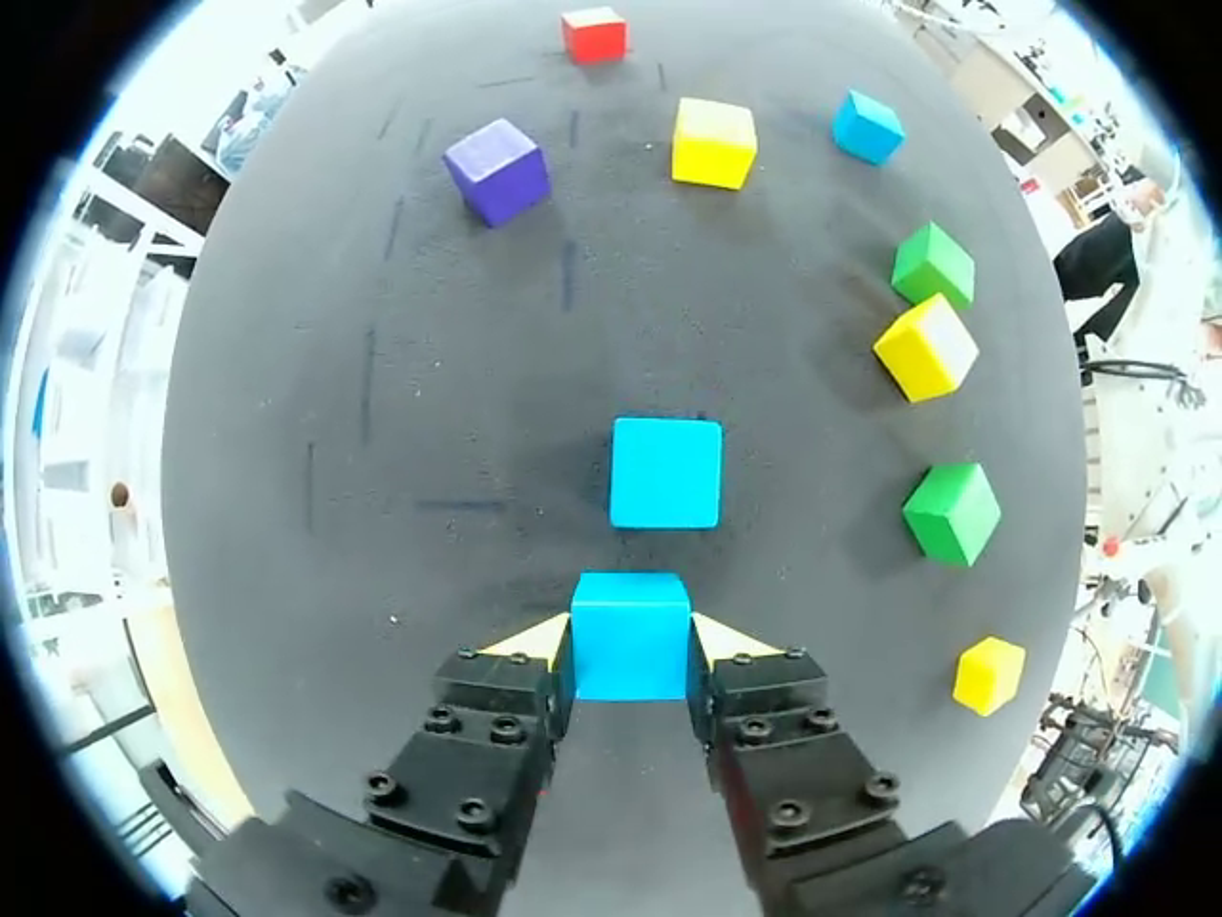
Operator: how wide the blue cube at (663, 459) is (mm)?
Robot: About 30 mm across.
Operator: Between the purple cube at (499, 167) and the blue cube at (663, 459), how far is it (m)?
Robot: 0.121 m or so.
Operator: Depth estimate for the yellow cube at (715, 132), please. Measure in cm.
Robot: Approximately 11.4 cm.
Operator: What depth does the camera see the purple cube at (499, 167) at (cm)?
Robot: Around 11.1 cm.
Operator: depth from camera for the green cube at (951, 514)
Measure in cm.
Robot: I'd say 11.4 cm.
